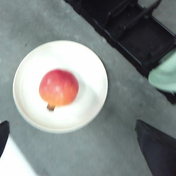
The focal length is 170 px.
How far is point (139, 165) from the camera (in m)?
0.33
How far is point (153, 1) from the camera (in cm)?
42.7
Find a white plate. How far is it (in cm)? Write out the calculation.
Pixel: (92, 67)
Opposite edges: (14, 79), (107, 94)
Apparent size = sqrt((107 - 14)^2 + (94 - 79)^2) = 94 px
Real size: about 20.1 cm
Depth = focal length * real size / apparent size = 170 * 20.1 / 94 = 36.4 cm
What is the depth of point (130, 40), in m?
0.40
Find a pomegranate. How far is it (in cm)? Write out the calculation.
Pixel: (59, 88)
Opposite edges: (40, 95), (77, 81)
Apparent size = sqrt((77 - 40)^2 + (95 - 81)^2) = 40 px
Real size: about 7.9 cm
Depth = focal length * real size / apparent size = 170 * 7.9 / 40 = 33.6 cm
